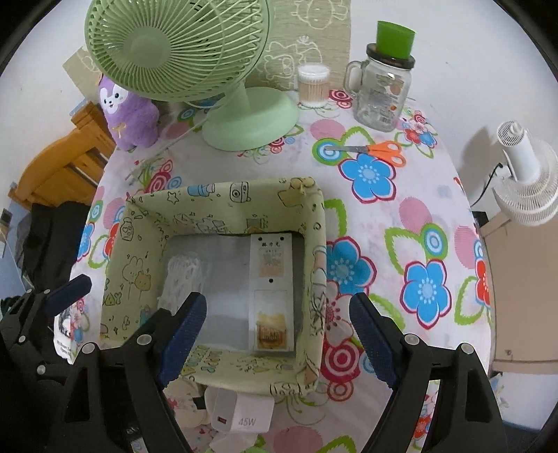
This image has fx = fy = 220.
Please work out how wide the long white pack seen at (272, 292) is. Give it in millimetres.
43

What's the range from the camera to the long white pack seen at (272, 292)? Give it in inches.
8.0

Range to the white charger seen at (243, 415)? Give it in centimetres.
14.4

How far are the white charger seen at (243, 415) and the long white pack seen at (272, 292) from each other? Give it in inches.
4.9

